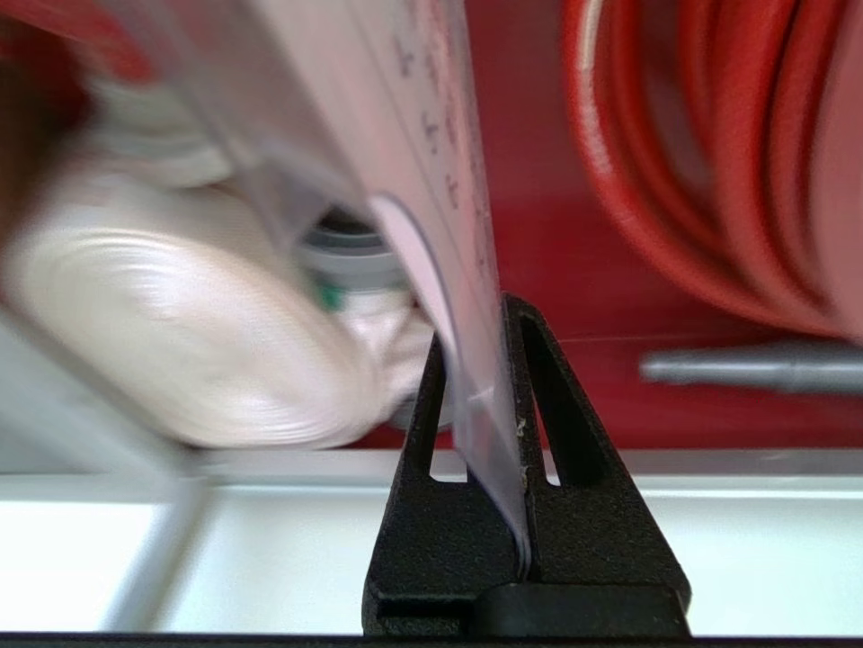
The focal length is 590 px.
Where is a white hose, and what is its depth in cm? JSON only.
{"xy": [144, 271], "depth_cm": 34.2}
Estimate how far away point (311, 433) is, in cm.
50.9
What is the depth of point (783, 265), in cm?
26.7
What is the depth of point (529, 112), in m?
0.385
